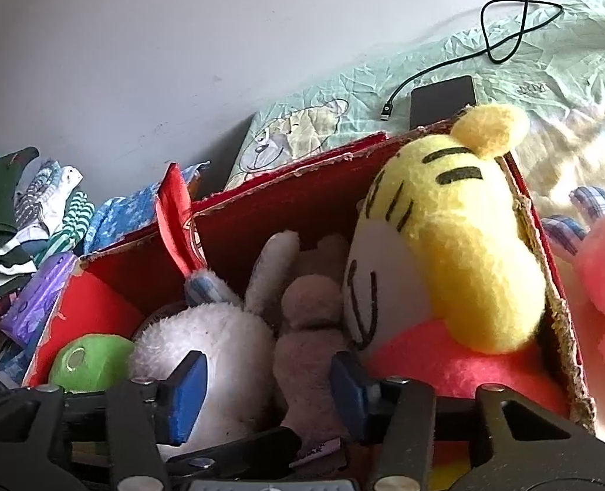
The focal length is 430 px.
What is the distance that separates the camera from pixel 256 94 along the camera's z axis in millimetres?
660

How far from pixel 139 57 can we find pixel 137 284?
47.5cm

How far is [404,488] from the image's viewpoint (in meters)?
0.056

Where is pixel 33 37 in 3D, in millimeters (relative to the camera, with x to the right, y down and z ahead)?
(-461, -367, 593)

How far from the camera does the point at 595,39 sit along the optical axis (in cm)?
38.0

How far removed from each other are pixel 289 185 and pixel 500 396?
0.172 metres

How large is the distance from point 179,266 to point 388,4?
48.1cm

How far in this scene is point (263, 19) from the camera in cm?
56.6

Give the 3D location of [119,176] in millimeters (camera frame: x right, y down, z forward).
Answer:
(-365, -140, 816)

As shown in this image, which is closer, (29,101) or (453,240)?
(453,240)

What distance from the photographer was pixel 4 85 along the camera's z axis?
0.663 meters

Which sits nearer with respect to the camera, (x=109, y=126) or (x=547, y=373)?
(x=547, y=373)

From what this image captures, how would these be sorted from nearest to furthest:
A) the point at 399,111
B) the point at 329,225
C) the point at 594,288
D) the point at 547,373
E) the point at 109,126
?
the point at 547,373
the point at 594,288
the point at 329,225
the point at 399,111
the point at 109,126

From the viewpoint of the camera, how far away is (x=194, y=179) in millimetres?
651

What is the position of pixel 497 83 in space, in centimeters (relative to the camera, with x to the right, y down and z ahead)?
(21.2, -17.4, 41.5)

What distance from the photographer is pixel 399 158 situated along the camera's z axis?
0.552ft

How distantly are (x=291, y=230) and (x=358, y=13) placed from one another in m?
0.437

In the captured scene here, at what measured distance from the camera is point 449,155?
151 millimetres

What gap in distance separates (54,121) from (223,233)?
67.6 centimetres

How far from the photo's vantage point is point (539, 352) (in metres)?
0.117

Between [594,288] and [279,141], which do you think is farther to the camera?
[279,141]

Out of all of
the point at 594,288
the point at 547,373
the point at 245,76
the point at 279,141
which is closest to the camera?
the point at 547,373

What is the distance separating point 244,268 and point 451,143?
0.519ft
